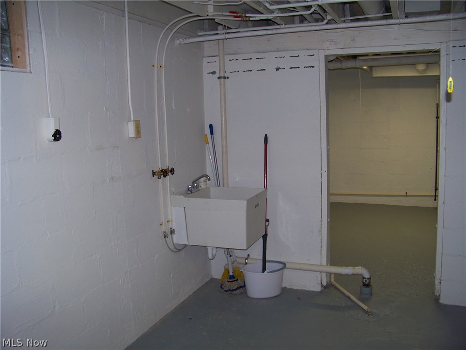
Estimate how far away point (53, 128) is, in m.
2.203
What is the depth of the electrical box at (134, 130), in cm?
288.2
